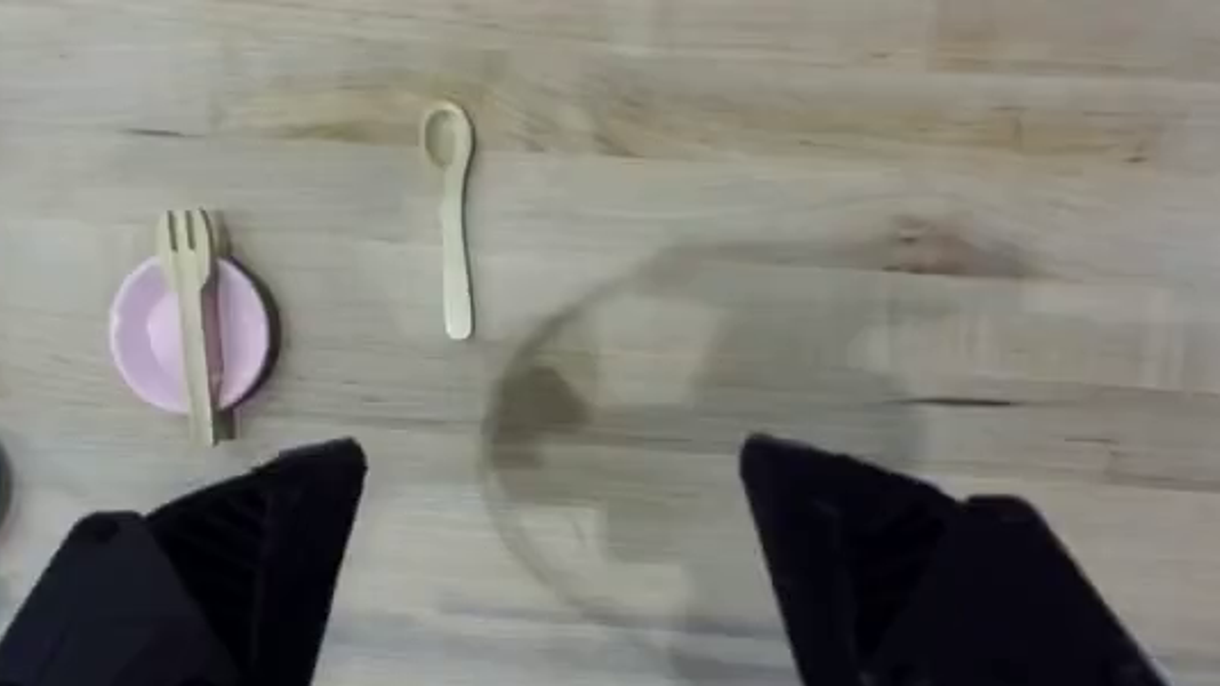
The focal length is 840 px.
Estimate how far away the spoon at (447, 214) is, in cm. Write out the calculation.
Actual span ≈ 10.9 cm
Edges: (447, 101), (447, 334)
Apparent span = 334 − 101 = 233 px
Distance = focal length × actual span ÷ apparent span = 840 × 10.9 ÷ 233 = 39.3 cm
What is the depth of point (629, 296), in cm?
39.6
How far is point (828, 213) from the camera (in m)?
0.39
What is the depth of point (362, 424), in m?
0.41
